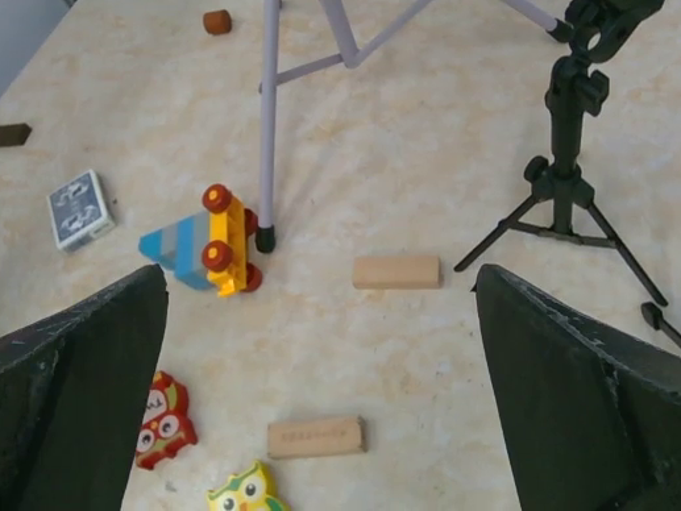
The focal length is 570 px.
How far does the hand have to reach forward to get level with the toy block vehicle? Use a full sentence. -> Only counting the approach direction, the toy block vehicle is forward of the fingertip plane by 22.9cm.
Would the silver leg at (264, 240) remain out ahead of the end effector after it moves 60cm forward? -> No
Left/right offset of the silver leg at (264, 240) with respect to the end effector? Use a full sentence. -> The left/right displacement of the silver leg at (264, 240) relative to the tool tip is 6.4cm left.
Do I correct left or right to get aligned with the toy block vehicle? Use a full sentence. -> Relative to the gripper, the toy block vehicle is on the left.
